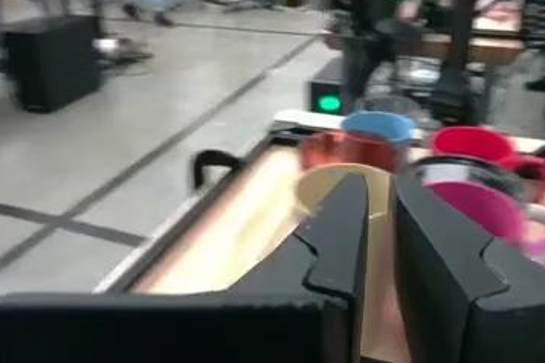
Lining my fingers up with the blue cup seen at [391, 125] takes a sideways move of 1.7 inches right.
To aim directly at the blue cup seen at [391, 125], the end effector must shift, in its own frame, down.
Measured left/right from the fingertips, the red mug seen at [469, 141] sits 4.7 inches right.
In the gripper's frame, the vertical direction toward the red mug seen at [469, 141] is down.
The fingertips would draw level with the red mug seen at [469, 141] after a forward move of 14.3 inches.
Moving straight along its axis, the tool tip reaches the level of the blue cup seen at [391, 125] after 15.3 inches.
